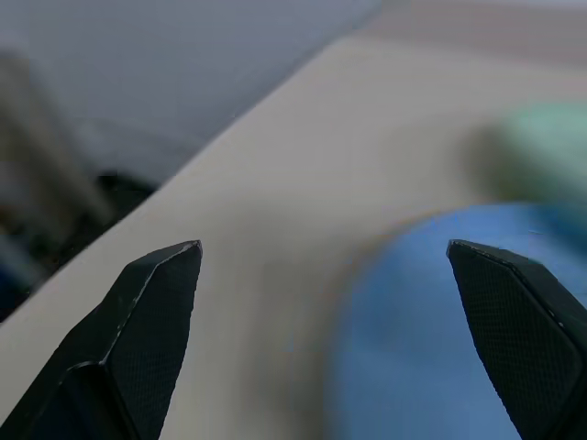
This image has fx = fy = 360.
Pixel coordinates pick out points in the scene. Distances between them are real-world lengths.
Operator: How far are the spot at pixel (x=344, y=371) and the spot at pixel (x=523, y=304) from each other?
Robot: approx. 74 mm
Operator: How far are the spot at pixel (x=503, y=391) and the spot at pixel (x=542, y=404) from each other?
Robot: approx. 13 mm
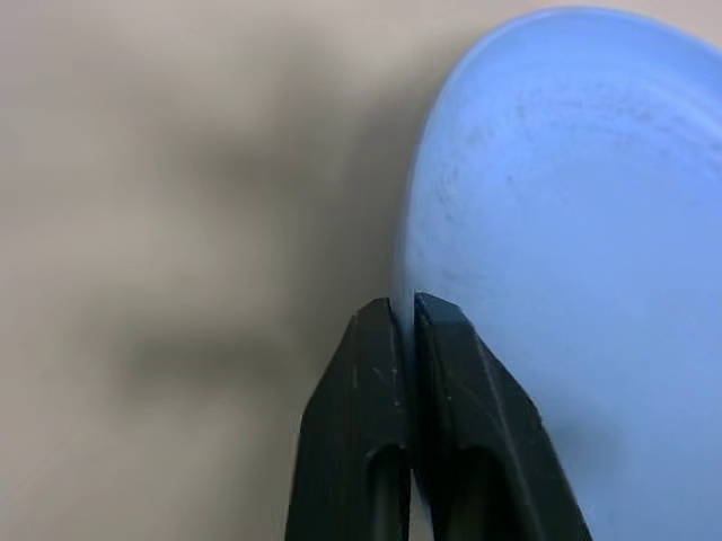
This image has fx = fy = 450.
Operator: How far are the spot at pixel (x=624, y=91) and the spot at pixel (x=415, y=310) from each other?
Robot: approx. 130 mm
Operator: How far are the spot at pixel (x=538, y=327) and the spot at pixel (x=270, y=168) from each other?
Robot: approx. 84 mm
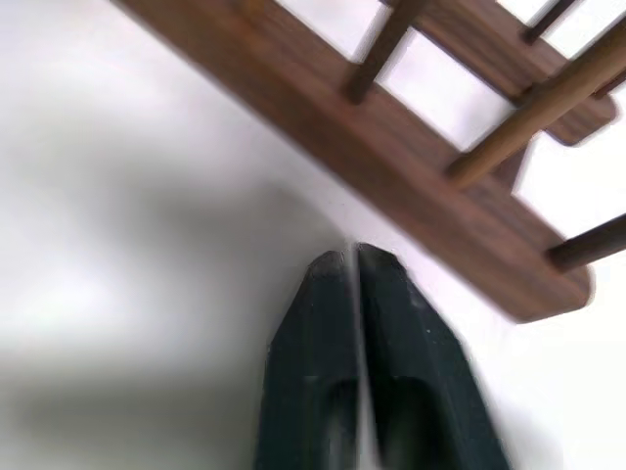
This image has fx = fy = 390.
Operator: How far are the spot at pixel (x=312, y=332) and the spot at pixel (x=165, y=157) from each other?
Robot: approx. 62 mm
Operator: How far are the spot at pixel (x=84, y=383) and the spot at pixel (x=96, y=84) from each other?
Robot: approx. 73 mm
